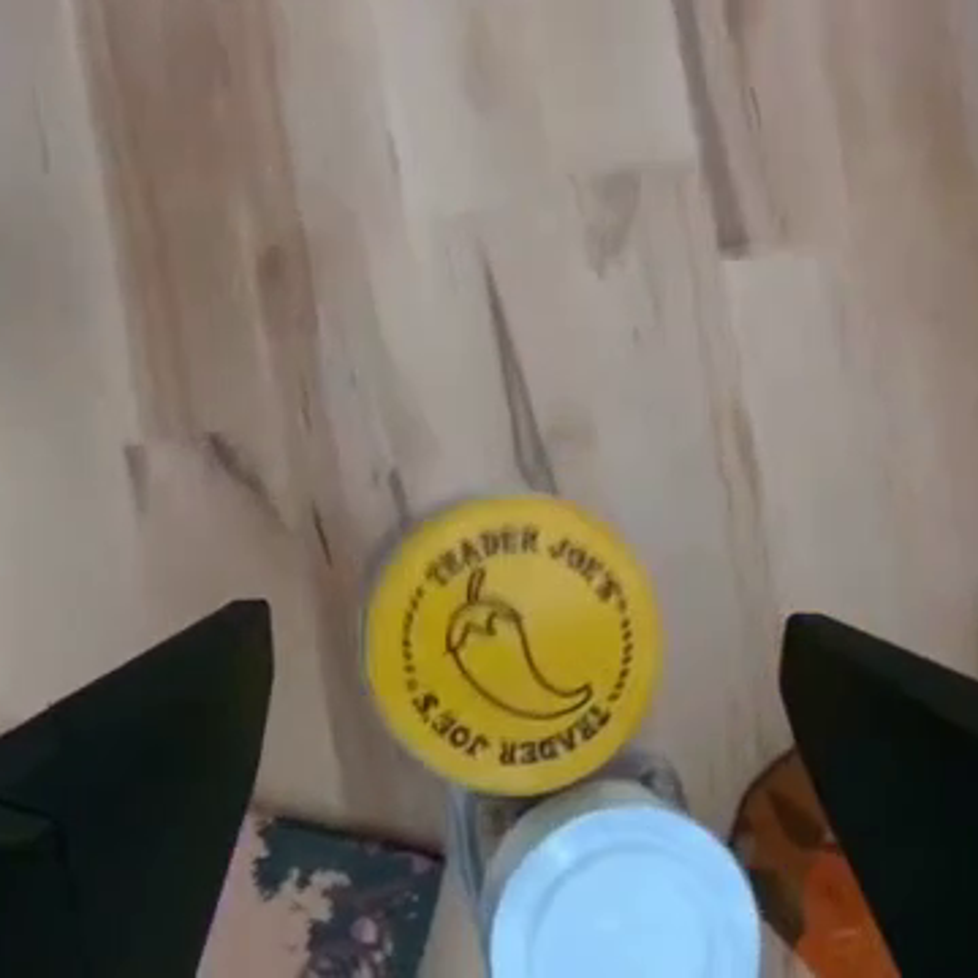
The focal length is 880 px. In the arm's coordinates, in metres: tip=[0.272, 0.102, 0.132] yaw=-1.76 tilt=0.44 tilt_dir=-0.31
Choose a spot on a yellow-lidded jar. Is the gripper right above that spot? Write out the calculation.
Yellow-lidded jar: pixel (509, 628)
Where the gripper would land: (506, 626)
Offset right in the picture ≈ 0.001 m
Offset up in the picture ≈ -0.001 m
Picture right, in the arm's axes = (cos(yaw), sin(yaw)) = (cos(-1.76), sin(-1.76)) = (-0.188, -0.982)
Picture up, in the arm's axes = (-sin(yaw), cos(yaw)) = (0.982, -0.188)
Move = offset right × picture right + offset up × picture up = 0.001 × (-0.188, -0.982) + (-0.001) × (0.982, -0.188) = (-0.001, -0.001) m
New position = tip + move = (0.272, 0.102) + (-0.001, -0.001) = (0.271, 0.101) m
Distance to move = √((-0.001)² + (-0.001)²) = 0.001 m
Lined up (within 0.02 m)? 0.001 < 0.02, so yes
